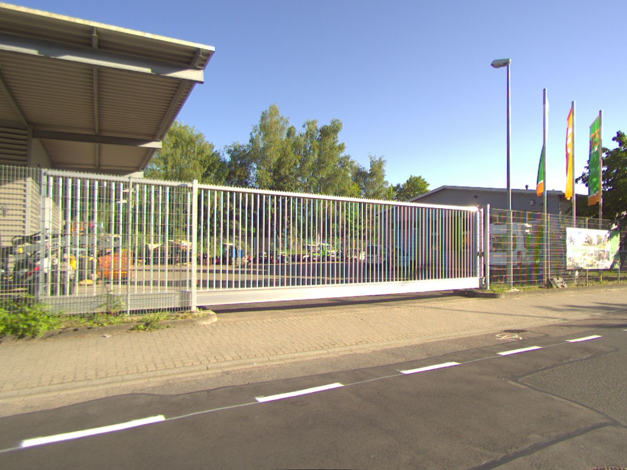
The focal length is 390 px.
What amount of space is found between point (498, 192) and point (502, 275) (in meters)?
14.5

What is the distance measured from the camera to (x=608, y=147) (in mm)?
18660

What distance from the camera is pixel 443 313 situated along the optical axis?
28.3 feet

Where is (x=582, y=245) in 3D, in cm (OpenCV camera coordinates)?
(1032, 39, 1460)

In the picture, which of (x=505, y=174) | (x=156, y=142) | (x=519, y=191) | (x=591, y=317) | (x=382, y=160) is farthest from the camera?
(x=382, y=160)

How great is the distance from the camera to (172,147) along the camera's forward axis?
4672 centimetres

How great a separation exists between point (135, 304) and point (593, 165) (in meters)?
18.5

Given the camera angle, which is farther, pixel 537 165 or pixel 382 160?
pixel 382 160

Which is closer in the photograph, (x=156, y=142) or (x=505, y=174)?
(x=505, y=174)

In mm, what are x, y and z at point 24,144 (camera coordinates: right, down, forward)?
(-10074, -3023, 13648)

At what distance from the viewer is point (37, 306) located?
6197 millimetres

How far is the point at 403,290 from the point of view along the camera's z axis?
12229 mm

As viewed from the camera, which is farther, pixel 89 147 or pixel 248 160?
pixel 248 160

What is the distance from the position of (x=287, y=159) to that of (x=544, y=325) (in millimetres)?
45853

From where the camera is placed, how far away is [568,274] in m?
14.3

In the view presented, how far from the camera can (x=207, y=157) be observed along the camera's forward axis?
49.2 m

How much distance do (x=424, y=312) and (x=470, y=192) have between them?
20607 mm

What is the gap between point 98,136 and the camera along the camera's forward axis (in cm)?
1487

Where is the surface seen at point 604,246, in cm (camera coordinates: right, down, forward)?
(1181, 47, 1543)

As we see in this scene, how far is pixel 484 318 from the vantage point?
27.3ft

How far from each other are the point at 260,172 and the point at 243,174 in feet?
17.3

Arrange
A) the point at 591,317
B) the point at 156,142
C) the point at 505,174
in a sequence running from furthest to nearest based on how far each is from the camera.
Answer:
1. the point at 156,142
2. the point at 505,174
3. the point at 591,317

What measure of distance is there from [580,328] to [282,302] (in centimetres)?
614
